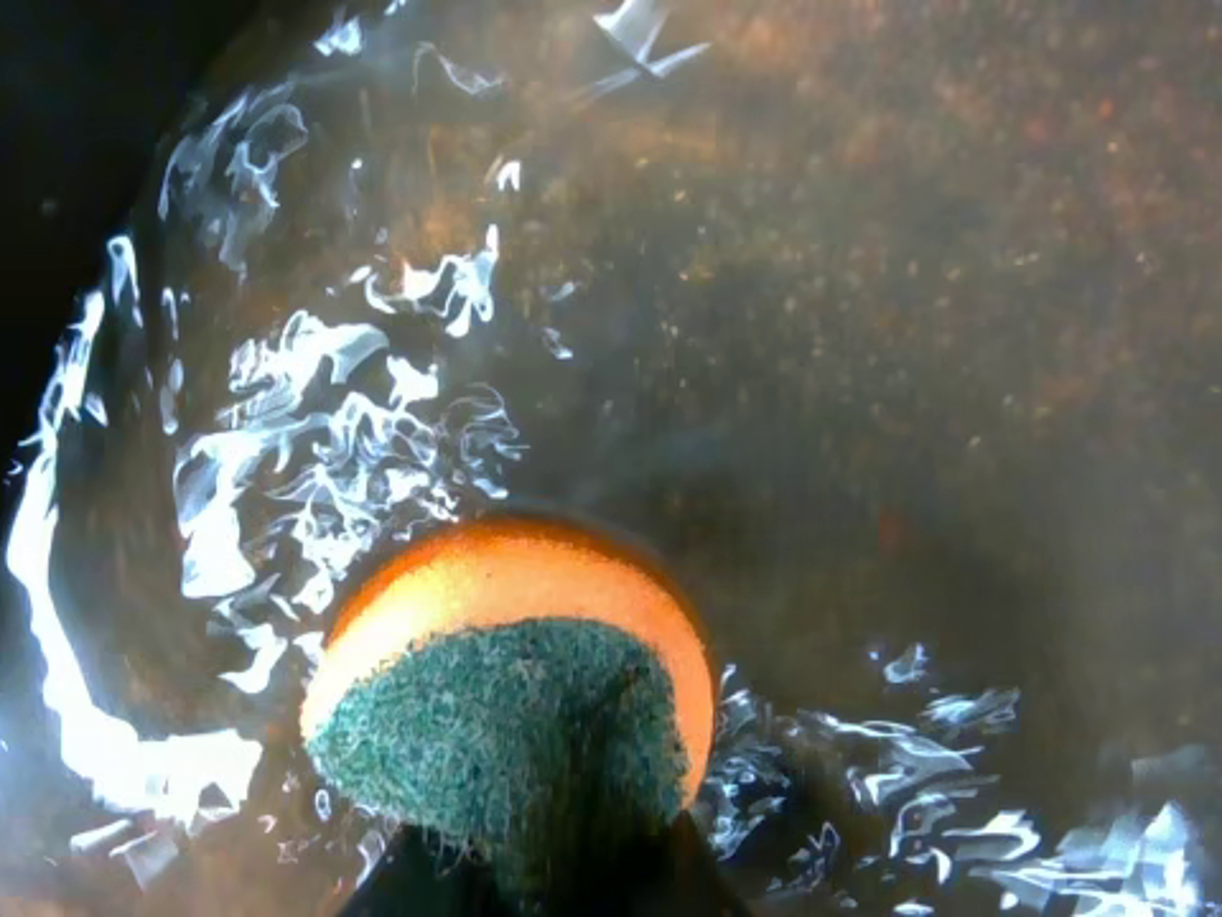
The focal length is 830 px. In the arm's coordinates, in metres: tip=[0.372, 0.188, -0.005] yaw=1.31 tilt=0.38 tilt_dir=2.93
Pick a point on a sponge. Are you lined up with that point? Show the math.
Sponge: at (500, 701)
Going straight down, the gripper lands at: (544, 743)
Error right in the picture ≈ -0.004 m
Error up in the picture ≈ 0.011 m
Picture right, in the arm's axes = (cos(yaw), sin(yaw)) = (cos(1.31), sin(1.31)) = (0.258, 0.966)
Picture up, in the arm's axes = (-sin(yaw), cos(yaw)) = (-0.966, 0.258)
Move = error right × picture right + error up × picture up = -0.004 × (0.258, 0.966) + 0.011 × (-0.966, 0.258) = (-0.012, -0.001) m
Target = tip + move = (0.372, 0.188) + (-0.012, -0.001) = (0.360, 0.187) m
Length of the move = √((-0.012)² + (-0.001)²) = 0.012 m
Lined up (within 0.02 m)? 0.012 < 0.02, so yes
